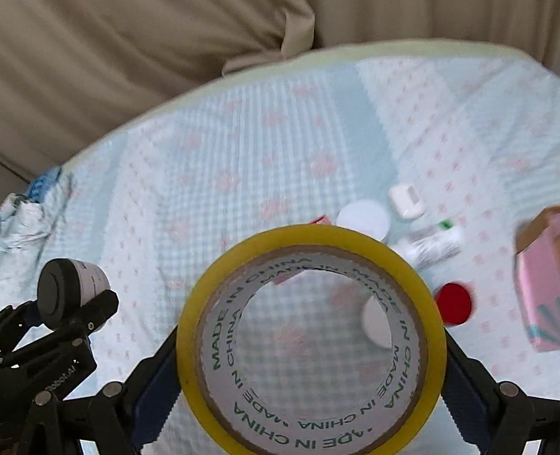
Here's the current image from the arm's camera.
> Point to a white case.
column 407, row 200
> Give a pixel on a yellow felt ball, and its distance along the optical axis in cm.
not visible
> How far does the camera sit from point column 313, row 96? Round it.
52 centimeters
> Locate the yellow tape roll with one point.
column 216, row 405
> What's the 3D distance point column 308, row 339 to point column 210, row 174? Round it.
34 centimeters
